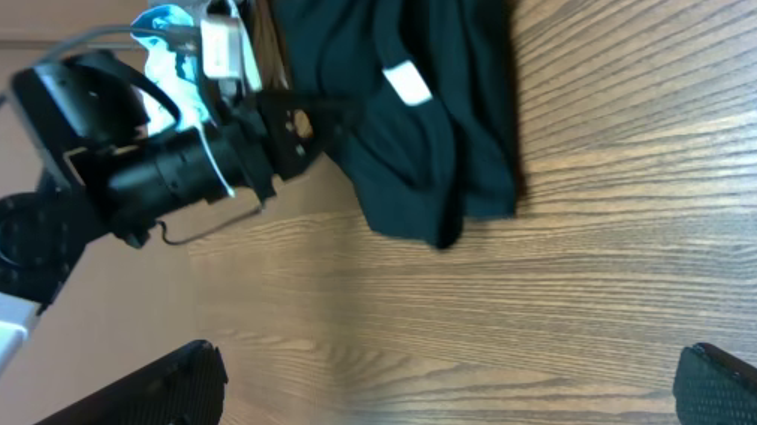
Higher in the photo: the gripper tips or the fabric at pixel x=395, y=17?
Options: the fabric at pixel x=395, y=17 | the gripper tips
the fabric at pixel x=395, y=17
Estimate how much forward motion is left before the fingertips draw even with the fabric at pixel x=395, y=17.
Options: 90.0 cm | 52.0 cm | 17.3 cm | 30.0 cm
30.0 cm
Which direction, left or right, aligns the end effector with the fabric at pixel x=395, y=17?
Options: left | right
left
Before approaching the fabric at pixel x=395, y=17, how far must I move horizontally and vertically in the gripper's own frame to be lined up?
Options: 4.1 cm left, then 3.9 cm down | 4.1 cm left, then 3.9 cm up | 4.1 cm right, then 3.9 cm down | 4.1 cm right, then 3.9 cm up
4.1 cm left, then 3.9 cm up
